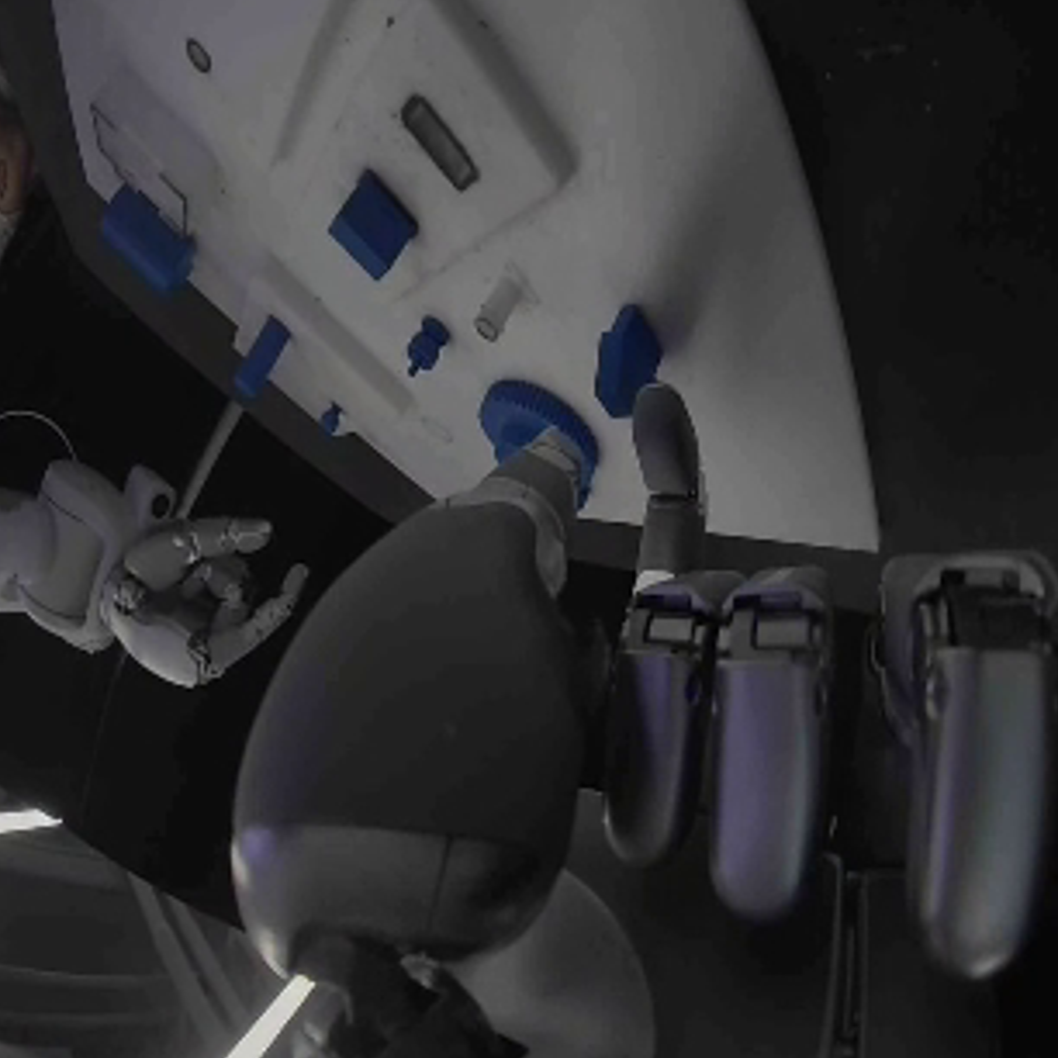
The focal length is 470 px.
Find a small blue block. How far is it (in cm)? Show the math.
Position in the image: (371, 223)
Opposite edges: (347, 250), (396, 201)
Size in pixels = sqrt((396 - 347)^2 + (250 - 201)^2) = 69 px
Physical size: about 1.9 cm
Distance = focal length * physical size / size in pixels = 470 * 1.9 / 69 = 12.9 cm
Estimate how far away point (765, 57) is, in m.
0.07
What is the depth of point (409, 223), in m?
0.13
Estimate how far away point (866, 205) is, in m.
0.09
